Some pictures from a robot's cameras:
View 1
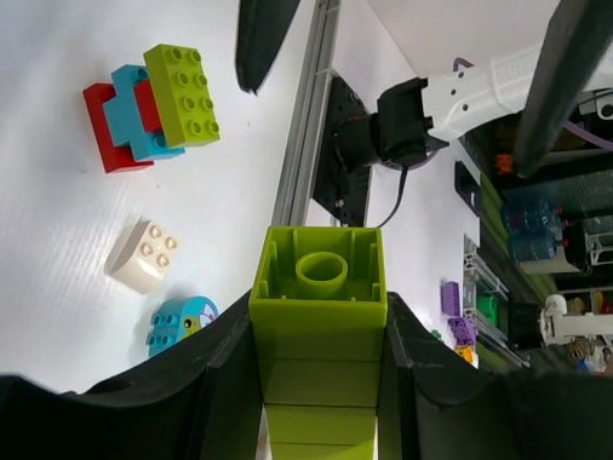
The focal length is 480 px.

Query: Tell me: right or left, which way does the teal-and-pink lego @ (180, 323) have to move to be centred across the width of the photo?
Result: right
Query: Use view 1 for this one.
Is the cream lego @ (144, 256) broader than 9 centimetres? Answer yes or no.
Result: no
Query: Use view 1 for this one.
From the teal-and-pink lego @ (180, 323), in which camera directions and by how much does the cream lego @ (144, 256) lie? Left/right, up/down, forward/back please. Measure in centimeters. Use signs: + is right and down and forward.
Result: (-2.6, -5.2, -0.4)
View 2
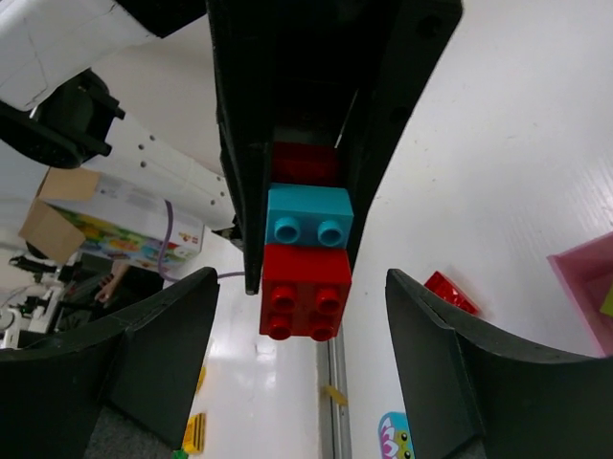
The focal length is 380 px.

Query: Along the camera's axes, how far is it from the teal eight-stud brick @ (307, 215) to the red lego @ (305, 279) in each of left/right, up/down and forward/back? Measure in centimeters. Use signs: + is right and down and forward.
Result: (-0.1, 2.2, -0.6)
